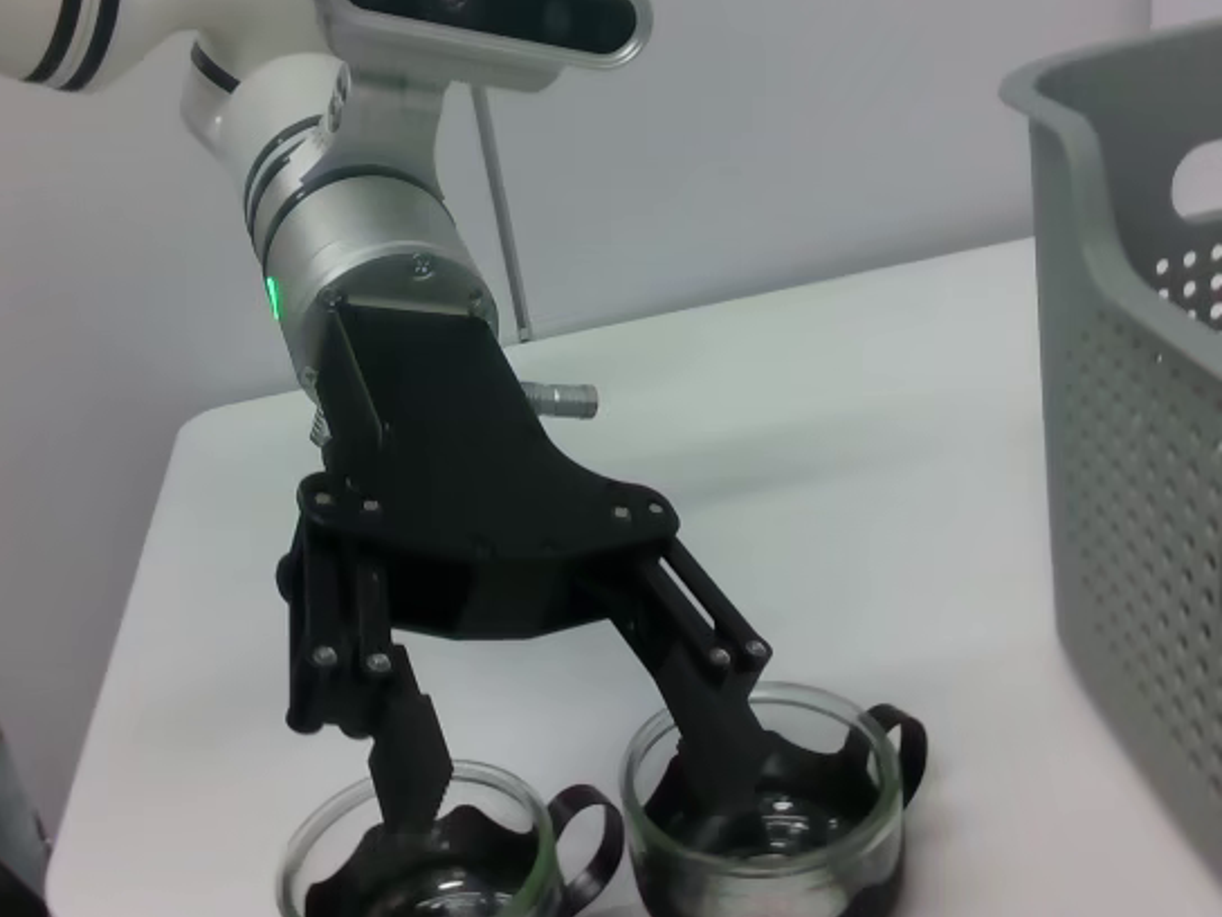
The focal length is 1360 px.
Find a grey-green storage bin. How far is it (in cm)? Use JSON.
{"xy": [1128, 273], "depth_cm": 34.1}
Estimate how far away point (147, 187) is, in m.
0.77
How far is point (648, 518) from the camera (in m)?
0.31
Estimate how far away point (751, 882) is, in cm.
34.1
